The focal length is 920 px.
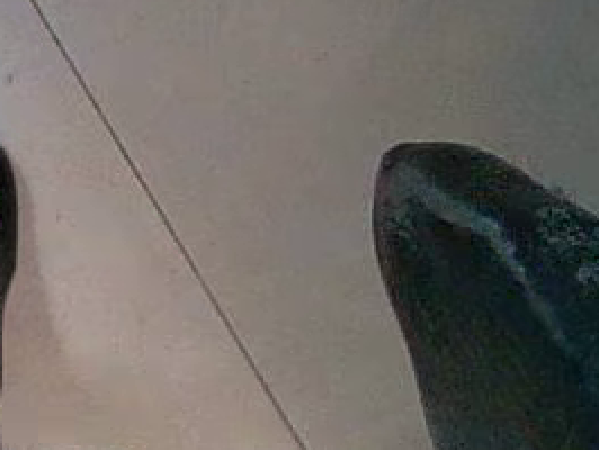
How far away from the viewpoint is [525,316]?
0.071m

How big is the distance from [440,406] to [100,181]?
0.547m

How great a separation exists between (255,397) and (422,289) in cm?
58.5

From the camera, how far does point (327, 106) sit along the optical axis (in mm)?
639

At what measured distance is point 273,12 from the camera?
620mm

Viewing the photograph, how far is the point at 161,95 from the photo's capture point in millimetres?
614

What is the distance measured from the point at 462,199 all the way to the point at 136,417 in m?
0.598

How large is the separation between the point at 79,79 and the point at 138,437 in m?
0.254

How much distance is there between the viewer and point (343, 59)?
0.636 meters

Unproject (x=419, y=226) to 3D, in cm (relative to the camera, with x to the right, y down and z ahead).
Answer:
(1.1, 0.0, 9.0)

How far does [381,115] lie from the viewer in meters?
0.648

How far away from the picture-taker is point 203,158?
627 mm

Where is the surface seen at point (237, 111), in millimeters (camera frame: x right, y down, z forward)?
(-43, -78, 627)

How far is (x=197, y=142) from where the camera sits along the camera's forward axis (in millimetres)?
625

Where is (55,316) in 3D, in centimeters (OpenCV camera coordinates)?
(-16.9, 6.4, 62.6)

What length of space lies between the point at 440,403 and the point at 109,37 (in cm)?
54.6

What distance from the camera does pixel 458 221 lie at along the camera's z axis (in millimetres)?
81

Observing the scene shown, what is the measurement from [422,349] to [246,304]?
1.840 ft
